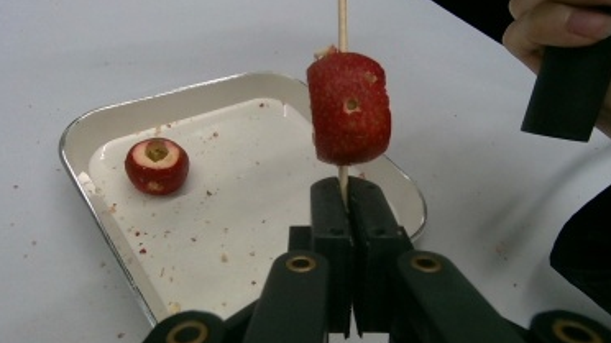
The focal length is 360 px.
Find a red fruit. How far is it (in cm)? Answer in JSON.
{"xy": [156, 164], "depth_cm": 16.9}
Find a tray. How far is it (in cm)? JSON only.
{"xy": [197, 240], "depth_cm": 16.8}
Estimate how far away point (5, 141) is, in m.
0.182
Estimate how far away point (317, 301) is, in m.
0.060
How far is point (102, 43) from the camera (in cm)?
25.3
